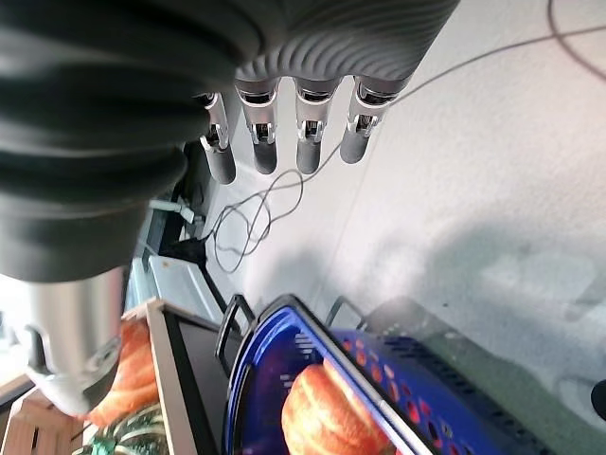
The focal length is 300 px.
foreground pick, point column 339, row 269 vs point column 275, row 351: point column 275, row 351
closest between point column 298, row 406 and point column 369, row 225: point column 298, row 406
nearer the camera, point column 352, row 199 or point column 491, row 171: point column 491, row 171
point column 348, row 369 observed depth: 32.6 centimetres
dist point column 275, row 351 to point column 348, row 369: 22.5 centimetres
